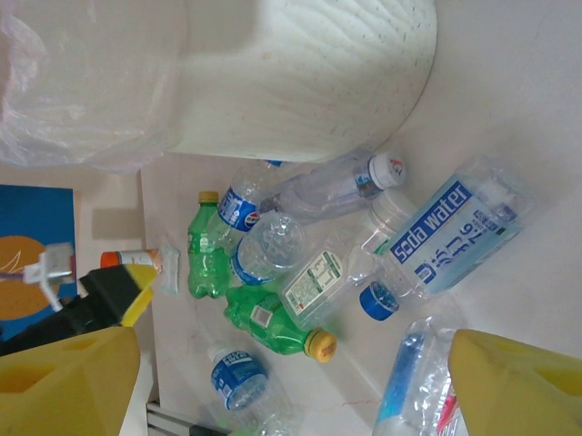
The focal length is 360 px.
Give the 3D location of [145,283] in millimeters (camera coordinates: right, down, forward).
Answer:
(-159, 72, 391)

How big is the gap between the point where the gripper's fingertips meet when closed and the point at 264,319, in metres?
0.316

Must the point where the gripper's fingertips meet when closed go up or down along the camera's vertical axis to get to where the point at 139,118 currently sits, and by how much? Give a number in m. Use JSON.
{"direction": "up", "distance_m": 0.085}

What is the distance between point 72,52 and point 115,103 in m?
0.028

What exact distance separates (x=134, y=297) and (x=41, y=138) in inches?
9.49

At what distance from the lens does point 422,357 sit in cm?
31.5

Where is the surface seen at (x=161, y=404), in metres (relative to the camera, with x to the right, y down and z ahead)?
(-0.266, 0.389, 0.737)

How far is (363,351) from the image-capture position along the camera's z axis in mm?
371

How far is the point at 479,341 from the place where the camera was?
0.083 m

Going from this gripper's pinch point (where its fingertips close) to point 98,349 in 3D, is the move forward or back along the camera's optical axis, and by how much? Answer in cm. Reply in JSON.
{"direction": "back", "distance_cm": 1.7}

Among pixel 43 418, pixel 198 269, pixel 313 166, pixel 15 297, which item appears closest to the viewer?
pixel 43 418

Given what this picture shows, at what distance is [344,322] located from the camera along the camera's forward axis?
389mm

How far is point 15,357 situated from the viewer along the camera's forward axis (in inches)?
2.88

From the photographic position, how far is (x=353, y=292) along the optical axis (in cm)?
33.3

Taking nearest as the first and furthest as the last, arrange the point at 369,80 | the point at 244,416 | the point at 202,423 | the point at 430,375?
the point at 369,80
the point at 430,375
the point at 244,416
the point at 202,423

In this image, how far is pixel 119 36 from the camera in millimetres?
150

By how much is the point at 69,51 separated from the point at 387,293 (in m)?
0.273

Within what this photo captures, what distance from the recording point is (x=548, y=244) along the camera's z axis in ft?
0.840

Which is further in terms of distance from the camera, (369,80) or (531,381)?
(369,80)

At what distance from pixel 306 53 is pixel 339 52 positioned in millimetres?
30

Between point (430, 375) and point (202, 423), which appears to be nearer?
point (430, 375)

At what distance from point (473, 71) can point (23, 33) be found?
306 mm

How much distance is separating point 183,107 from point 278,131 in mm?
88

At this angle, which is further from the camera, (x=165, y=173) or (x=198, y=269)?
(x=165, y=173)

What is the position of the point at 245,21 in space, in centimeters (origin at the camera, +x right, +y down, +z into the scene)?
(-2.2, -10.0, 18.1)

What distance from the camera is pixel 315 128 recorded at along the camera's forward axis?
0.937ft

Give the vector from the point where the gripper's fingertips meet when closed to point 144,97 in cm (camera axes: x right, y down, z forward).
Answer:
(-7.3, -9.3, 8.1)
